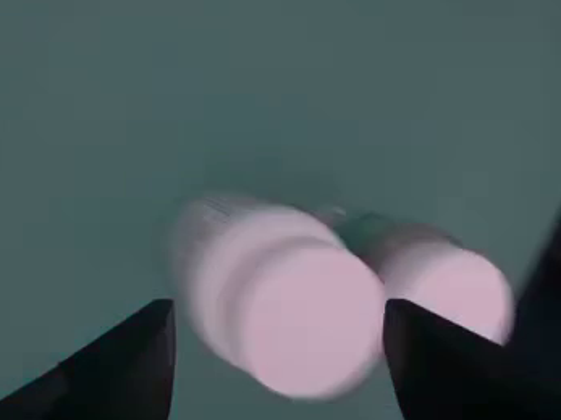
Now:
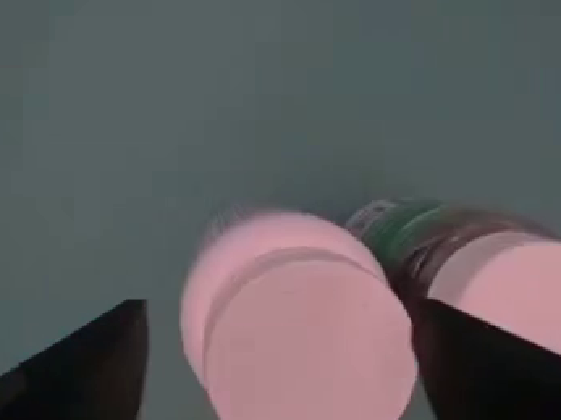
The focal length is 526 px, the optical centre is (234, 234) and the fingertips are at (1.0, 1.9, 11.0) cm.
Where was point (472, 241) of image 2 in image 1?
[408, 248]
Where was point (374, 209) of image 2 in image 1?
[331, 213]
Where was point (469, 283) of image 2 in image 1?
[413, 282]
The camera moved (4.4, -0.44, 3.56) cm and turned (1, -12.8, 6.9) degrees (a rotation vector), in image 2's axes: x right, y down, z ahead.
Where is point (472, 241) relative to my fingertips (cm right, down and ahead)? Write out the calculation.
In image 1: (408, 248)
Lens distortion: small
With the camera's turn undone = (408, 248) rotated by (-1, 12.8, -6.9) degrees = (552, 228)
Disparity in x = 552 - 472 = 80 px
Pixels from centre = 552 - 234 = 318 px
Depth = (focal length · move right - pixels from centre · move ahead) / disparity = (526 · 4.4 - 318 · 3.56) / 80 = (2314.4 - 1132.08) / 80 = 1182.32 / 80 = 14.8 cm
Right of the camera = (x - centre x) · depth / focal length = (472 - 234) · 14.8 / 526 = 6.7 cm
Down from the camera = (y - centre y) · depth / focal length = (241 - 234) · 14.8 / 526 = 0.2 cm
From the fingertips = (right, down, depth) - fingertips = (6.7, 0.2, 14.8) - (1.0, 1.9, 11.0) = (5.7, -1.7, 3.8) cm
Is that point where the fingertips would close? no
